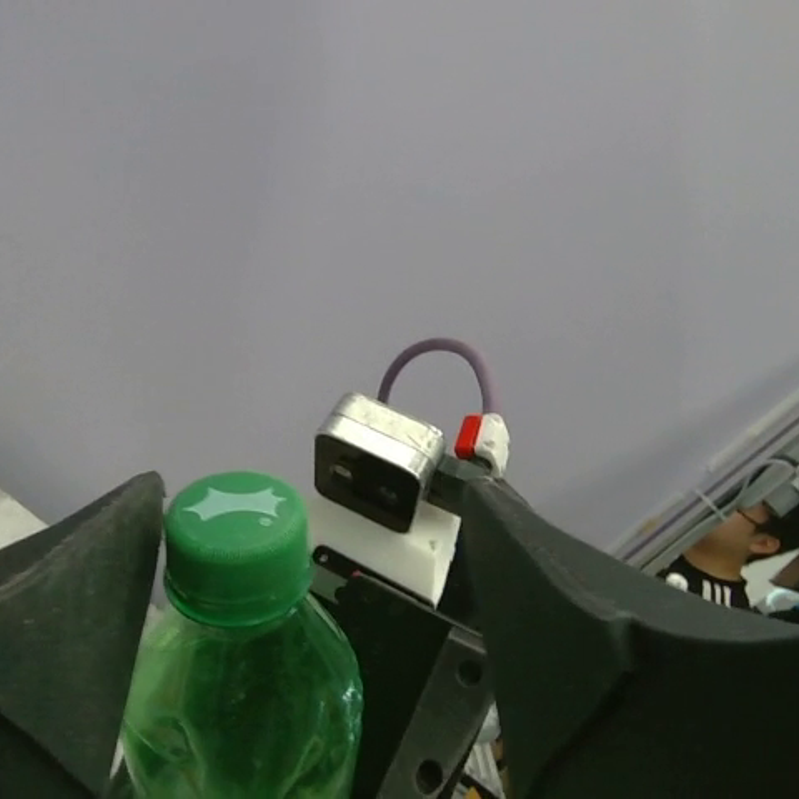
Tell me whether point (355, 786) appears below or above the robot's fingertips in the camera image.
below
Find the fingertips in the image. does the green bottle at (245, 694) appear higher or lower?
lower
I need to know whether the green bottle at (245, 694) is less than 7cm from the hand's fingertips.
yes
